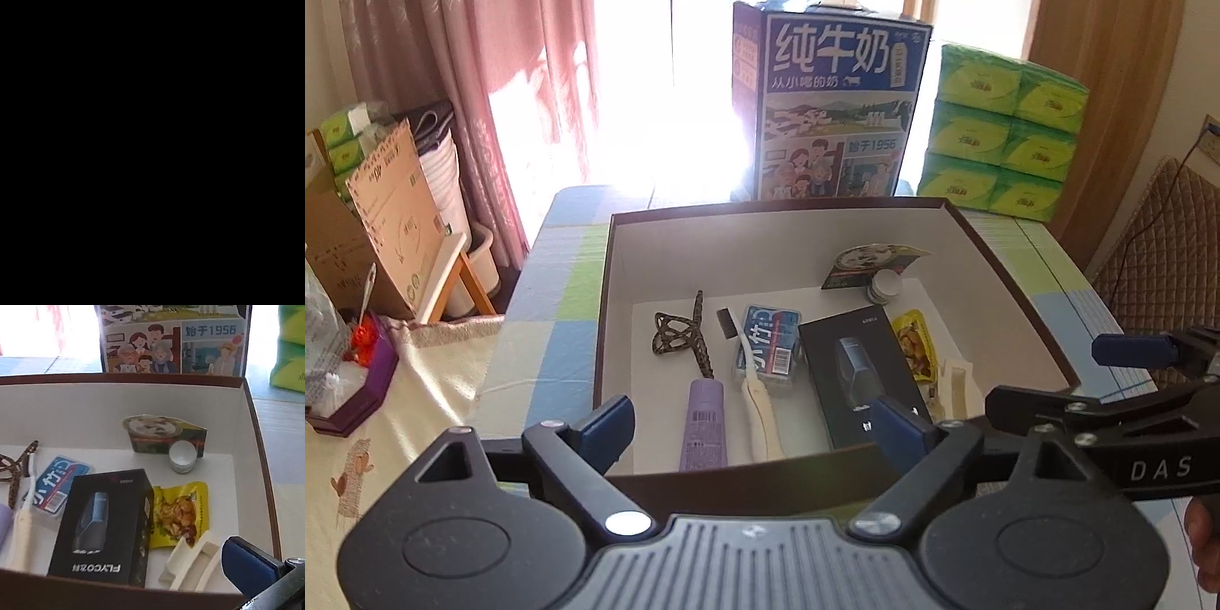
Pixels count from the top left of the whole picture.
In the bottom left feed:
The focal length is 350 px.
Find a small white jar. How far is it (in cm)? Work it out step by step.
Location: (184, 457)
Edge pixels: (168, 457), (197, 457)
Size in the image = 197 − 168 = 29 px
Actual size ≈ 3.4 cm
Depth = focal length × actual size / size in the image = 350 × 3.4 / 29 = 41.0 cm
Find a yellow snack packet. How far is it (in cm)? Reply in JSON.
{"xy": [179, 516], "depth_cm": 35.6}
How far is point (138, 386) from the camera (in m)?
0.385
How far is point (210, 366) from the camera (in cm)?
50.1
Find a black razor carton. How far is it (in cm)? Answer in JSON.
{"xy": [104, 529], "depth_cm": 31.1}
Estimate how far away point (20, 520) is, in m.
0.356
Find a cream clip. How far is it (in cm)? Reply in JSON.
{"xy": [190, 559], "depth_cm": 30.8}
